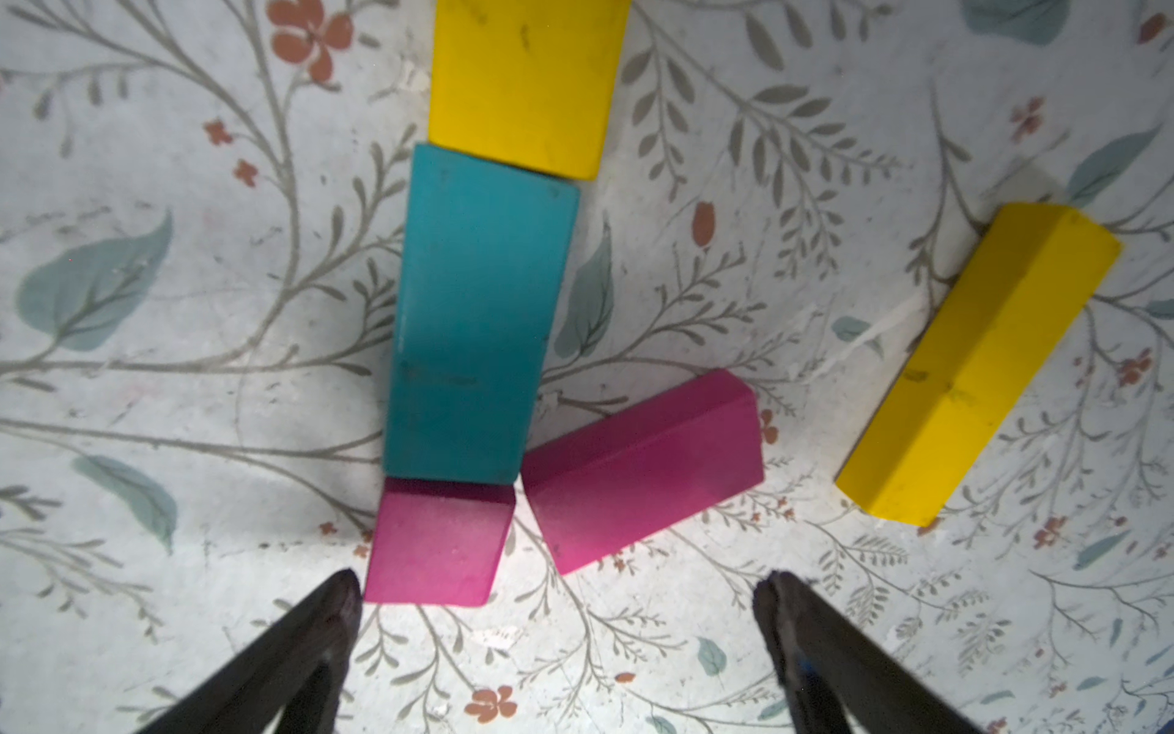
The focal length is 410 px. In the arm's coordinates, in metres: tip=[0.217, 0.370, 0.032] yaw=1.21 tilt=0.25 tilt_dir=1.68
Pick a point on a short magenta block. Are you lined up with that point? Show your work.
Short magenta block: pixel (617, 480)
Where the gripper would land: (565, 564)
Offset right in the picture ≈ 0.012 m
Offset up in the picture ≈ 0.021 m
Picture right, in the arm's axes = (cos(yaw), sin(yaw)) = (cos(1.21), sin(1.21)) = (0.353, 0.936)
Picture up, in the arm's axes = (-sin(yaw), cos(yaw)) = (-0.936, 0.353)
Move = offset right * picture right + offset up * picture up = 0.012 * (0.353, 0.936) + 0.021 * (-0.936, 0.353) = (-0.015, 0.019) m
Goal = tip + move = (0.217, 0.370) + (-0.015, 0.019) = (0.202, 0.389) m
Length of the move = sqrt((-0.015)^2 + 0.019^2) = 0.024 m
Lined up (within 0.02 m)? 0.024 >= 0.02, so no
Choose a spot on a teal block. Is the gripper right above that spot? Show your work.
Teal block: pixel (491, 215)
Where the gripper would land: (565, 564)
Offset right in the picture ≈ -0.013 m
Offset up in the picture ≈ 0.077 m
Picture right, in the arm's axes = (cos(yaw), sin(yaw)) = (cos(1.21), sin(1.21)) = (0.353, 0.936)
Picture up, in the arm's axes = (-sin(yaw), cos(yaw)) = (-0.936, 0.353)
Move = offset right * picture right + offset up * picture up = -0.013 * (0.353, 0.936) + 0.077 * (-0.936, 0.353) = (-0.077, 0.015) m
Goal = tip + move = (0.217, 0.370) + (-0.077, 0.015) = (0.140, 0.385) m
Length of the move = sqrt((-0.077)^2 + 0.015^2) = 0.078 m
Lined up (within 0.02 m)? 0.078 >= 0.02, so no
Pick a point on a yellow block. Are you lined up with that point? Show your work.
Yellow block: pixel (1045, 255)
Where the gripper would land: (565, 564)
Offset right in the picture ≈ 0.126 m
Offset up in the picture ≈ 0.068 m
Picture right, in the arm's axes = (cos(yaw), sin(yaw)) = (cos(1.21), sin(1.21)) = (0.353, 0.936)
Picture up, in the arm's axes = (-sin(yaw), cos(yaw)) = (-0.936, 0.353)
Move = offset right * picture right + offset up * picture up = 0.126 * (0.353, 0.936) + 0.068 * (-0.936, 0.353) = (-0.019, 0.142) m
Goal = tip + move = (0.217, 0.370) + (-0.019, 0.142) = (0.198, 0.512) m
Length of the move = sqrt((-0.019)^2 + 0.142^2) = 0.143 m
Lined up (within 0.02 m)? 0.143 >= 0.02, so no
